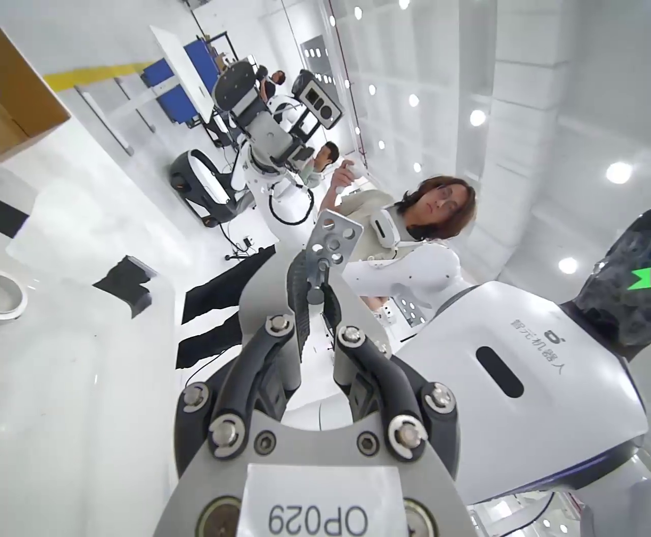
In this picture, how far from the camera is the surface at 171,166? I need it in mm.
~2062 millimeters
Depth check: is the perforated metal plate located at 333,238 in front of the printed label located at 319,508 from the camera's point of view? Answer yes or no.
No
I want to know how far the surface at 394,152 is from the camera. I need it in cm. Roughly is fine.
~558 centimeters
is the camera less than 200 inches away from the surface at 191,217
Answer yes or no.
Yes
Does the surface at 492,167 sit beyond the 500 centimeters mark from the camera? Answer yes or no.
No
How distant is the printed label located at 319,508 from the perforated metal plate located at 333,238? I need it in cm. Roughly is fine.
~11 centimeters
